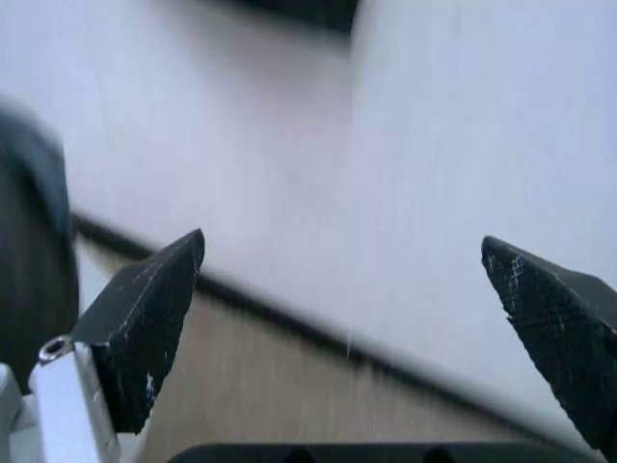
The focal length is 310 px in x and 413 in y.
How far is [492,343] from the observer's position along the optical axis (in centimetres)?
45.6

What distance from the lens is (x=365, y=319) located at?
1.669 ft

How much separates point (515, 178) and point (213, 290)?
0.490 metres

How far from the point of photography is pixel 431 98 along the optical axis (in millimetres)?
330

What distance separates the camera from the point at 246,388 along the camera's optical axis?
1.700ft

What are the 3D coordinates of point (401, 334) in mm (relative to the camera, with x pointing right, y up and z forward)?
(157, -119, 499)

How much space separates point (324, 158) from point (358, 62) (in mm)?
99

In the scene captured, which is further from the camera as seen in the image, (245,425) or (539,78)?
(245,425)

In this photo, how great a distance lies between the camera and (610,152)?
0.996 feet

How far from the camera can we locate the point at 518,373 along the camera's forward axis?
46.8 cm

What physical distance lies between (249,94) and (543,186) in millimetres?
349

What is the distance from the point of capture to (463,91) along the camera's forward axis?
31.7cm

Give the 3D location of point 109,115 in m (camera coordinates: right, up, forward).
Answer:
(-0.294, 0.137, 0.472)

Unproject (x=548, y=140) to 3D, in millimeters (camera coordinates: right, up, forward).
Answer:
(251, 73, 315)

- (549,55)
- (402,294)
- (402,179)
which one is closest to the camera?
(549,55)

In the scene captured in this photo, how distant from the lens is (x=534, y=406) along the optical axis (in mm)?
489

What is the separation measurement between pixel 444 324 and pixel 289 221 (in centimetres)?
26.0

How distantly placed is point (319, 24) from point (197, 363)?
0.438 meters

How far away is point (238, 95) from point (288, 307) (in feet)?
0.929

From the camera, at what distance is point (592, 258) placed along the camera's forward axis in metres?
0.356

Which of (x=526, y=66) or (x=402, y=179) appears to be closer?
(x=526, y=66)

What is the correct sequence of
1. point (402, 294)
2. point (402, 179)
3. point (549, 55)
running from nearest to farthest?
point (549, 55), point (402, 179), point (402, 294)
